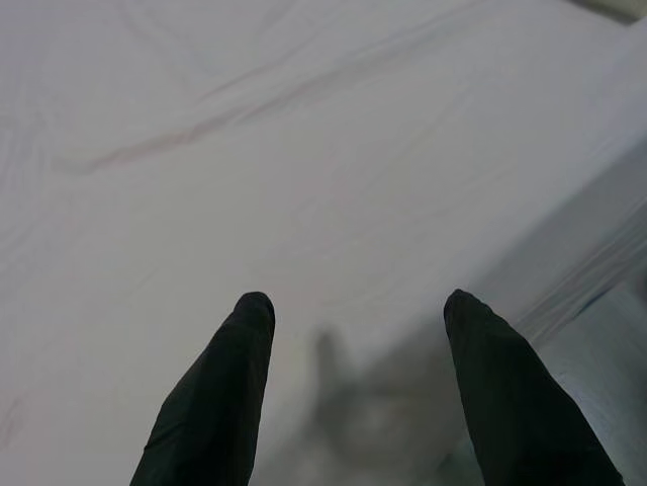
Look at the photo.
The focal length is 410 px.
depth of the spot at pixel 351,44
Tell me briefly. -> Roughly 9.4 in.
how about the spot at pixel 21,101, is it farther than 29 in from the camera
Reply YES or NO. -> NO
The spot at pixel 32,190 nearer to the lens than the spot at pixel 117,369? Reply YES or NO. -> NO
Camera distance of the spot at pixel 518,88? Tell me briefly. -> Approximately 7.5 in.
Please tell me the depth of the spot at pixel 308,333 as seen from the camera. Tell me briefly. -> Roughly 7.3 in from the viewpoint.
